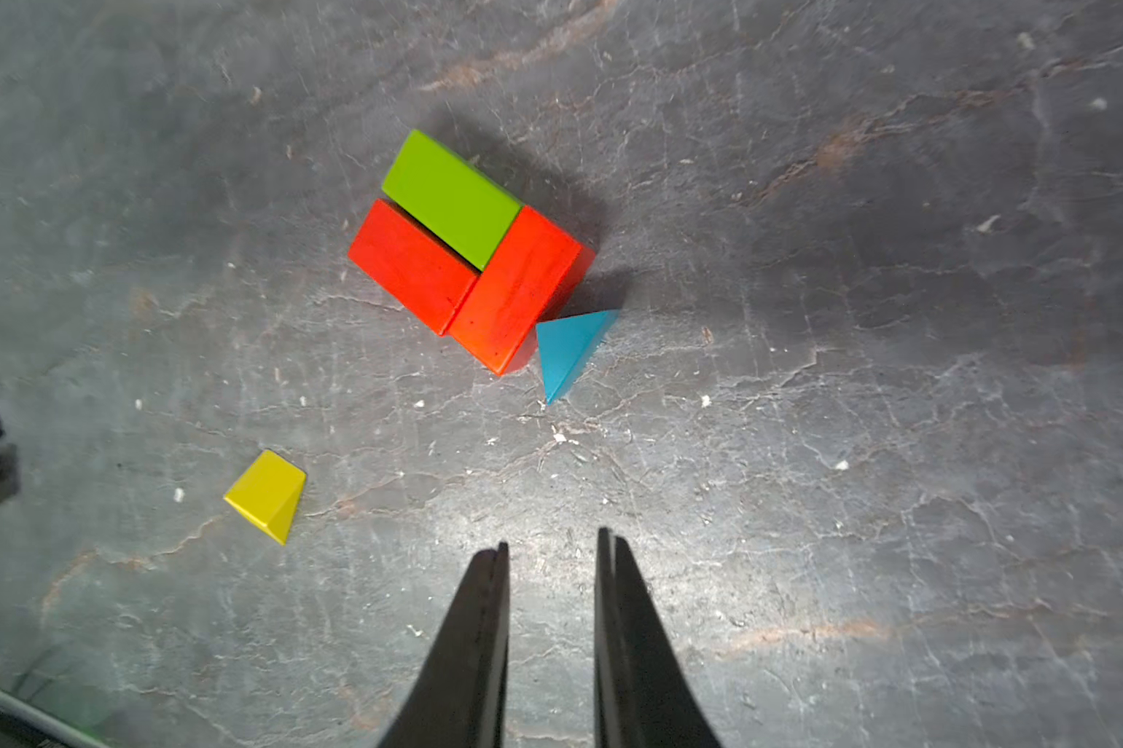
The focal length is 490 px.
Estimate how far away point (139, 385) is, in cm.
30.3
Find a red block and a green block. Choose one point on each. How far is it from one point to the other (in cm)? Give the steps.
Red block: at (419, 270), depth ≈ 21.0 cm
Green block: at (458, 203), depth ≈ 20.5 cm
Gap across the image ≈ 3.1 cm
Depth gap = 21.0 - 20.5 = 0.5 cm
Total distance = sqrt(gap across the image^2 + depth gap^2) = sqrt(3.1^2 + 0.5^2) = 3.1 cm
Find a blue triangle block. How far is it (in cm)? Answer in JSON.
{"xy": [570, 336], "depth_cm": 19.7}
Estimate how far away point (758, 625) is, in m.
0.20
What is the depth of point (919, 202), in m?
0.18
